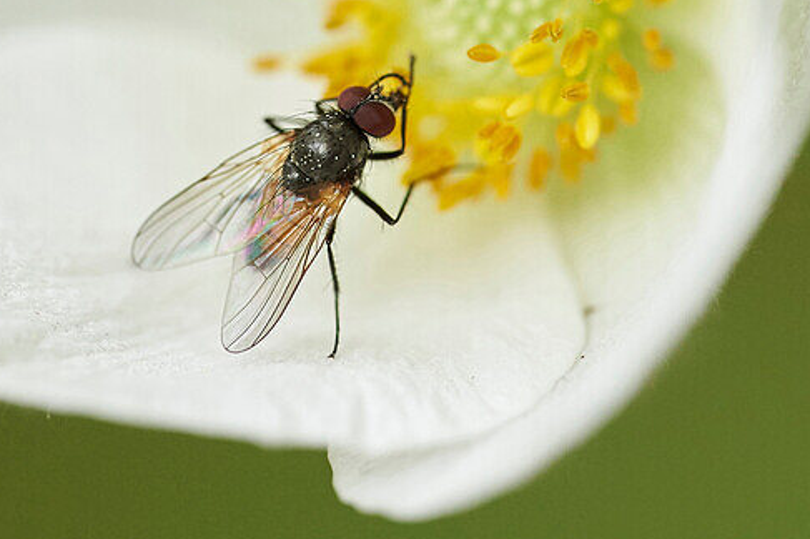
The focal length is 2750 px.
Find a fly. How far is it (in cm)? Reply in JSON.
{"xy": [280, 205], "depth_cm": 8.5}
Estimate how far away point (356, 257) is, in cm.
8.6
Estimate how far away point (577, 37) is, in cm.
8.4
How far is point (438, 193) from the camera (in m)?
0.086
